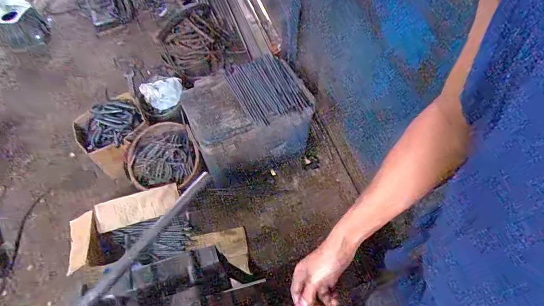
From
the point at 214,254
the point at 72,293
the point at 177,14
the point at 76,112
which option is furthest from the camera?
the point at 177,14

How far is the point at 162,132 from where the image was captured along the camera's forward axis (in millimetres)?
1460

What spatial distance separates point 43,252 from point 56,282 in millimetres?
217

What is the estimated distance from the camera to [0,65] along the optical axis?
4.614 feet

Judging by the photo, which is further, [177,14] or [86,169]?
[177,14]

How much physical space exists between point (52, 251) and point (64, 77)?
745mm

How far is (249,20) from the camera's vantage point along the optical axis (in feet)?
7.382

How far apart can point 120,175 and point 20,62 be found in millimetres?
605

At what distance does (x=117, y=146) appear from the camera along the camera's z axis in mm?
1439

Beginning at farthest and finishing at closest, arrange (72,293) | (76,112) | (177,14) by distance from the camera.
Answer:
(177,14) > (76,112) > (72,293)

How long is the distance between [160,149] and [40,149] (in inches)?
20.23

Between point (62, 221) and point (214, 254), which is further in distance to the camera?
point (62, 221)

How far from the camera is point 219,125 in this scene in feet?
4.110

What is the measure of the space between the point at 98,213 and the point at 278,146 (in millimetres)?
753

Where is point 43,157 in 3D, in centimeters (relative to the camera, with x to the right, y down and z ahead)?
(-96.5, 1.7, 142.7)

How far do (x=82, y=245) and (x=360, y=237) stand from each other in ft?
3.891

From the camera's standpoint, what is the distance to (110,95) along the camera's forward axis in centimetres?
154.8

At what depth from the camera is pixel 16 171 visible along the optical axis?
4.636ft

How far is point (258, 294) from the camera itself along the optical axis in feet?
2.224

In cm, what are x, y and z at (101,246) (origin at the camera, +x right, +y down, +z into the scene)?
(-67.0, 36.6, 132.6)

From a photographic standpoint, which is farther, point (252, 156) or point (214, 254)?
point (252, 156)

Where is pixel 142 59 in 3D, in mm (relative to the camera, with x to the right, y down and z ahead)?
(-770, -553, 2004)

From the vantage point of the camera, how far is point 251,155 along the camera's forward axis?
1382 millimetres
